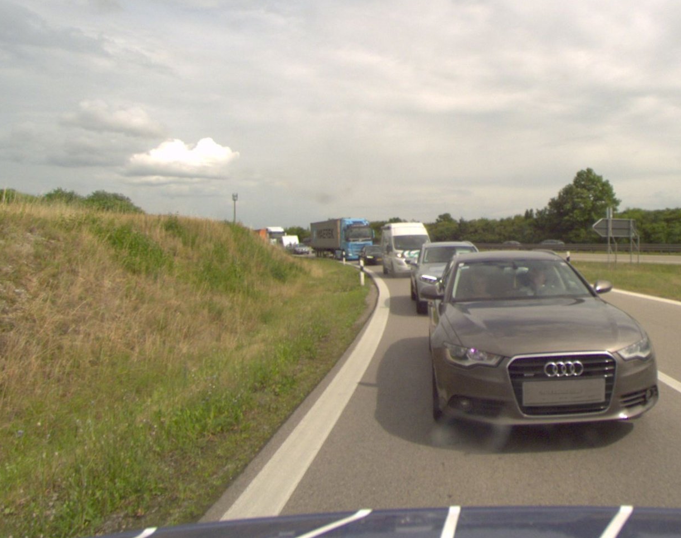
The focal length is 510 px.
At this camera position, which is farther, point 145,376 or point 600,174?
point 600,174

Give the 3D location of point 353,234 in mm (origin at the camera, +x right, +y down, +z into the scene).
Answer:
(1817, -3290, 48661)

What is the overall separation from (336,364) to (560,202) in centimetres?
7324

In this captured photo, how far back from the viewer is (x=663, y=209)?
59252 mm

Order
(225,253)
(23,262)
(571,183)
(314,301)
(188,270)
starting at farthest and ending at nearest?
1. (571,183)
2. (225,253)
3. (188,270)
4. (314,301)
5. (23,262)

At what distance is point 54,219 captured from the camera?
16.9 metres

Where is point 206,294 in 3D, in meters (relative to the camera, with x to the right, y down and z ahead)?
(-3.14, 0.62, 14.04)

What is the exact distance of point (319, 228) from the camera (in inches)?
2330

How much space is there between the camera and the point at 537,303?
5591 mm

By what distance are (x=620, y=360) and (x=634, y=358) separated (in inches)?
6.6

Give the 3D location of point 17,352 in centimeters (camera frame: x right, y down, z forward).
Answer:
(-420, 112, 817)

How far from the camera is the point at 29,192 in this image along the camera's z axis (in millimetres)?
55630

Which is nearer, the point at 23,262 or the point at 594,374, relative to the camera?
the point at 594,374

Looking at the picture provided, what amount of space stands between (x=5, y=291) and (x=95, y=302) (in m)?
1.50

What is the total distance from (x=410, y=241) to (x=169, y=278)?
14.4 metres

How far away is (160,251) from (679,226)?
5914 centimetres

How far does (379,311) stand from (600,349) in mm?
9596

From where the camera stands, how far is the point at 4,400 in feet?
22.9

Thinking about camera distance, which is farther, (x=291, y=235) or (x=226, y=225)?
(x=291, y=235)

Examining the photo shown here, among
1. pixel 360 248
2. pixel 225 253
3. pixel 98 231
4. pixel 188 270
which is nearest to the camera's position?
pixel 98 231

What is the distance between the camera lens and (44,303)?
32.3 feet

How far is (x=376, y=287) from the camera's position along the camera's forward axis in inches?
816

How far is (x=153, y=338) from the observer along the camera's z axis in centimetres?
1037
